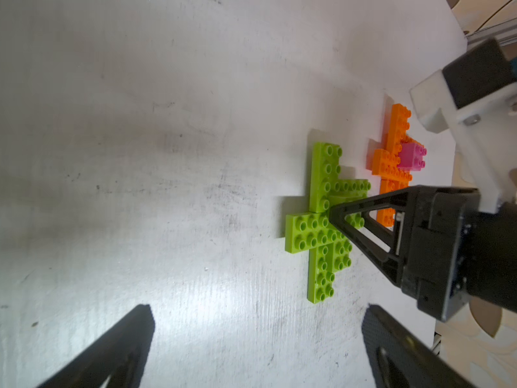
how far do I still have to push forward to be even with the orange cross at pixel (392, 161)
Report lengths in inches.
8.3
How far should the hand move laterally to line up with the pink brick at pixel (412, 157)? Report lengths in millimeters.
right: 204
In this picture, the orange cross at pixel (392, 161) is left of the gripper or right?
right
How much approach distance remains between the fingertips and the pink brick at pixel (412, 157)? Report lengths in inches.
8.4
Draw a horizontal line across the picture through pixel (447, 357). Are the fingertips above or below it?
above
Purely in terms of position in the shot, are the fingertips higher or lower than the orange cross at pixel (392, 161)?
lower
